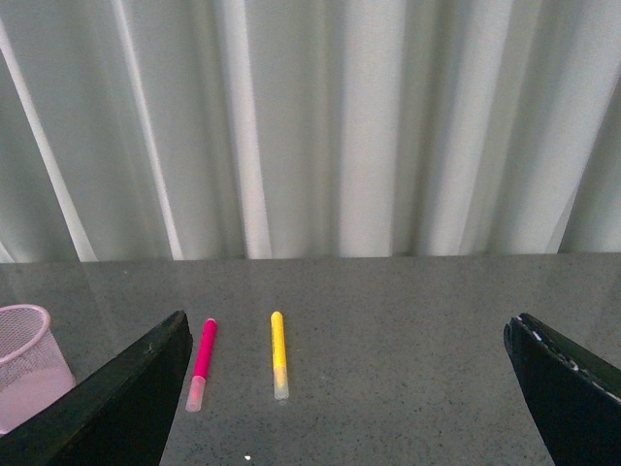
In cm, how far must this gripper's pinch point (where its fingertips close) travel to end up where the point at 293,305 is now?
45.9

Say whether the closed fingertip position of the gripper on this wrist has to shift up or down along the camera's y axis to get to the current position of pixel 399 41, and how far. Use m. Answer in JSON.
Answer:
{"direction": "up", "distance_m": 0.275}

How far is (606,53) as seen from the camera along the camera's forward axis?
0.493m

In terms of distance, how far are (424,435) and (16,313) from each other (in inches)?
16.43

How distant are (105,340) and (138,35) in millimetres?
391

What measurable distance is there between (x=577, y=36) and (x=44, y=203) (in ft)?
2.746

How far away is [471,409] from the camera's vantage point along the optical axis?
39.6cm

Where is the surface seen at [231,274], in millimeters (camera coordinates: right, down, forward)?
(-129, 59, 626)

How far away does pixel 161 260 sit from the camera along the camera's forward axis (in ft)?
2.182

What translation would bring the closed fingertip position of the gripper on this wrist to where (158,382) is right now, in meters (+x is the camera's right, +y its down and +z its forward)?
(-0.041, 0.009, -0.017)

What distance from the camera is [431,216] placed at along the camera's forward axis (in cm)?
64.7

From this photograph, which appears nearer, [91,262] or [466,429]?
[466,429]

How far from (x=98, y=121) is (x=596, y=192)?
0.794m

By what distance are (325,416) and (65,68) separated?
555 millimetres

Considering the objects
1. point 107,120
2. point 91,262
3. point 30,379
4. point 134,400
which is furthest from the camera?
point 91,262

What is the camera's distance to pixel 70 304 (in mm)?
565

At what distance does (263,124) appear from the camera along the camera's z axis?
0.548m

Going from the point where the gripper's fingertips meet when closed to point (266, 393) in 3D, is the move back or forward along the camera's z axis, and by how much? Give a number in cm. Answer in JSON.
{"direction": "forward", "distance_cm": 31.9}

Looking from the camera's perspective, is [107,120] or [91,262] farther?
[91,262]

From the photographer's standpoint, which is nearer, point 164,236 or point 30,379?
point 30,379

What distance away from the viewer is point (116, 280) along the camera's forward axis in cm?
61.6

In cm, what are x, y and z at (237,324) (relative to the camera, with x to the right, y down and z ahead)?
(-9.9, 11.7, 51.9)

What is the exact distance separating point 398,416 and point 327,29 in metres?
0.485

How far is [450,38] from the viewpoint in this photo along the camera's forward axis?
51.4cm

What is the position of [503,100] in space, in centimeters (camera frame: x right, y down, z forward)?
(27.7, -19.8, 55.3)

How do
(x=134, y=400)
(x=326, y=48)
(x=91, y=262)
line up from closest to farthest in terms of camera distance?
(x=134, y=400) → (x=326, y=48) → (x=91, y=262)

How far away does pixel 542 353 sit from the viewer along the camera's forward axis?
8.4 centimetres
